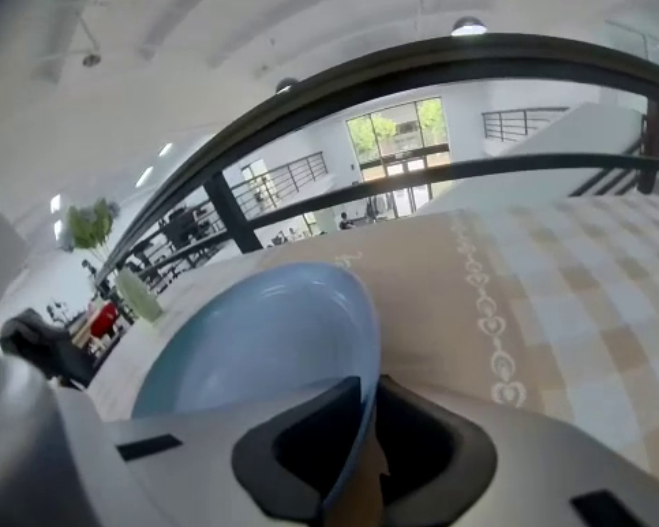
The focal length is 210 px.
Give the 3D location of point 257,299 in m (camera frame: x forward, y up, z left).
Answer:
(0.183, -0.032, 0.065)

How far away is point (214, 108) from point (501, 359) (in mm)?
5319

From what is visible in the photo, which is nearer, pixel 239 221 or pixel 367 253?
pixel 367 253

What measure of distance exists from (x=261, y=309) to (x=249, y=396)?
0.236ft

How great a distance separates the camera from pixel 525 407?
6.3cm

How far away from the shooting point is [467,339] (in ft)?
0.37

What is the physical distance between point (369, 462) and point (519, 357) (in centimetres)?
11.0

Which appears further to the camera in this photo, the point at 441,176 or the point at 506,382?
the point at 441,176

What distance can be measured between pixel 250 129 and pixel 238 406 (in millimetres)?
484

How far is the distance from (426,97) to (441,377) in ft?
25.71

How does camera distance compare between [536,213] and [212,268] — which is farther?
[212,268]

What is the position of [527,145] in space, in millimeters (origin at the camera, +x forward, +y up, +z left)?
(1101, 1028, -1559)

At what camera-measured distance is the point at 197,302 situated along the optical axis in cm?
37.0

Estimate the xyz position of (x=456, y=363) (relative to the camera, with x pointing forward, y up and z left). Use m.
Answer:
(0.105, -0.063, -0.078)

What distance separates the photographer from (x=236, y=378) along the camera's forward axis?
15.1 cm

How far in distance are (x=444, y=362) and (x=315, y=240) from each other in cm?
29.4

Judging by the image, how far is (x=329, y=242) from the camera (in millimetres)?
337

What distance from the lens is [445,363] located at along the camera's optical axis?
10.8 centimetres

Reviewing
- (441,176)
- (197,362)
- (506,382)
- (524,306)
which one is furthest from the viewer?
(441,176)

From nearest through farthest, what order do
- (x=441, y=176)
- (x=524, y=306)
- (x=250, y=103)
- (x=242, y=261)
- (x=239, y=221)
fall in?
(x=524, y=306)
(x=441, y=176)
(x=242, y=261)
(x=239, y=221)
(x=250, y=103)

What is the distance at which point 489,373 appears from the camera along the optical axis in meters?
0.09

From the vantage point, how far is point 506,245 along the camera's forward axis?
168 millimetres

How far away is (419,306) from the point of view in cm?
15.7
